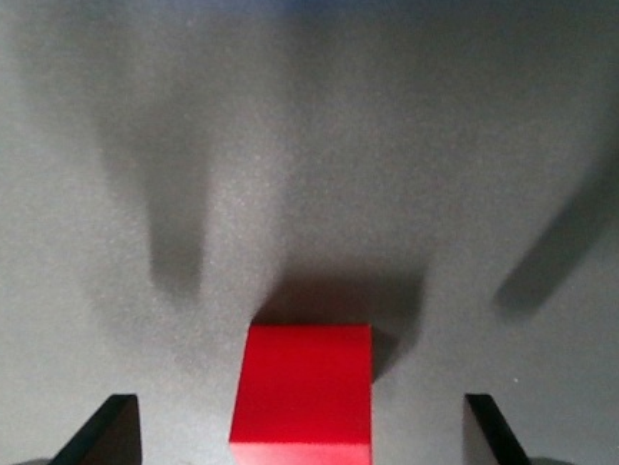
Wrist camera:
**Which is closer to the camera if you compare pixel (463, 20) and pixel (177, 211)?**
pixel (463, 20)

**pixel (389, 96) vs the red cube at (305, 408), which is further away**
red cube at (305, 408)

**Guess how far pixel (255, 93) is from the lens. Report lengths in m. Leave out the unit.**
0.106

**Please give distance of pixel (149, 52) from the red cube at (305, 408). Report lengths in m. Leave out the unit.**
0.090

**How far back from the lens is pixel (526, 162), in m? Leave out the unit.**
0.112

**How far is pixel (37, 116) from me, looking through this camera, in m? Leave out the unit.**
0.114

